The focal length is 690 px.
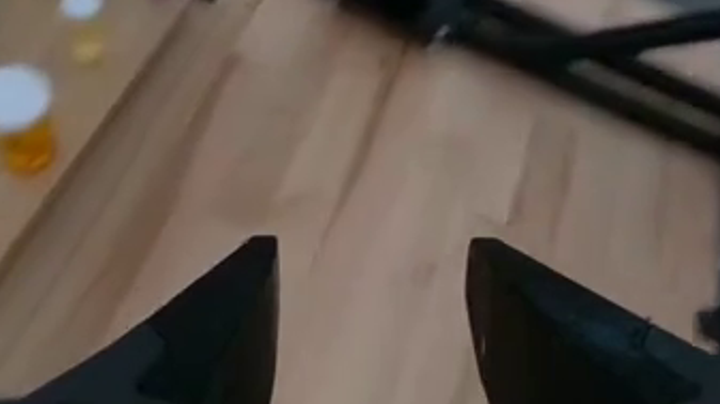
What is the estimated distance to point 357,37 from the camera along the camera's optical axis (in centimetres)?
65.1

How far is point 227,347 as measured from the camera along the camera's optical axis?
0.07 metres

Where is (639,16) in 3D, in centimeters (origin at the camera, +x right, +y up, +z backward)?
(30.8, 20.6, -76.8)

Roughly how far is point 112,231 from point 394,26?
1.101 ft

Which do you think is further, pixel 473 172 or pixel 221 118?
pixel 473 172

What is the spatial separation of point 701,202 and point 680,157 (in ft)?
0.16

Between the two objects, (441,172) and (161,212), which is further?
(441,172)

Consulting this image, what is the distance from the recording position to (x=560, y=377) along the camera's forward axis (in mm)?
78

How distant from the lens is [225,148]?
1.842 feet

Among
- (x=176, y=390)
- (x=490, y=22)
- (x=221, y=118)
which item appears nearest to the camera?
(x=176, y=390)

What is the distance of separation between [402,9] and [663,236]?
1.036 feet

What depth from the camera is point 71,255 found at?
1.605ft

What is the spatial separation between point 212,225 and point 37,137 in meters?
0.15

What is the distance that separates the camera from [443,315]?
546mm

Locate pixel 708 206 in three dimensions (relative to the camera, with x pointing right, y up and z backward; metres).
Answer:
(0.326, -0.003, -0.668)

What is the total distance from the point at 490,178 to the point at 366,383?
0.713 feet

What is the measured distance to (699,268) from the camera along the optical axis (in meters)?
0.63

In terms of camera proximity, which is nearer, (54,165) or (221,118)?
(54,165)

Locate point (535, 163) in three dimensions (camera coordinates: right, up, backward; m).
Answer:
(0.158, 0.036, -0.638)

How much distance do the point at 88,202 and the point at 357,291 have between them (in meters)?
0.21

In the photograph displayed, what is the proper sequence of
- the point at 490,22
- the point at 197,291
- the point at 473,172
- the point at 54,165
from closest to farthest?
the point at 197,291 → the point at 54,165 → the point at 473,172 → the point at 490,22

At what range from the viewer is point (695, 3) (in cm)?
224.6

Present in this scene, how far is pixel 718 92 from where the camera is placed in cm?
71.1
